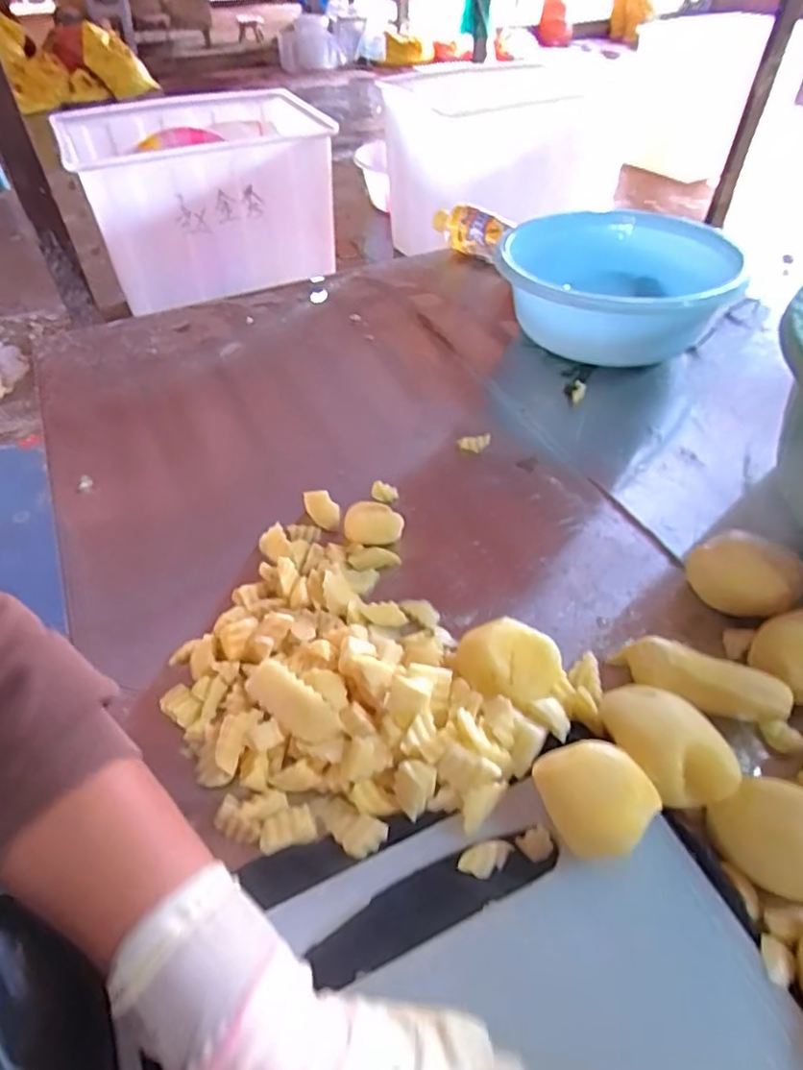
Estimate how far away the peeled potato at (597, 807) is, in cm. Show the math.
Edges: (576, 742), (624, 856)
Real size ≈ 6.7 cm
Apparent size = sqrt((624 - 576)^2 + (856 - 742)^2) = 124 px
Focal length ≈ 600 px
Distance = focal length * real size / apparent size = 600 * 6.7 / 124 = 32.4 cm
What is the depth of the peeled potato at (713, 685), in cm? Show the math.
Edges: (616, 653), (791, 713)
Real size ≈ 12.2 cm
Apparent size = sqrt((791 - 616)^2 + (713 - 653)^2) = 185 px
Distance = focal length * real size / apparent size = 600 * 12.2 / 185 = 39.6 cm
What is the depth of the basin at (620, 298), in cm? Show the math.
Edges: (499, 274), (744, 259)
Real size ≈ 28.5 cm
Apparent size = sqrt((744 - 499)^2 + (274 - 259)^2) = 245 px
Distance = focal length * real size / apparent size = 600 * 28.5 / 245 = 69.8 cm
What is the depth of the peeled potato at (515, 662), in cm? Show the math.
Edges: (452, 662), (562, 662)
Real size ≈ 7.4 cm
Apparent size = 562 - 452 = 110 px
Distance = focal length * real size / apparent size = 600 * 7.4 / 110 = 40.4 cm
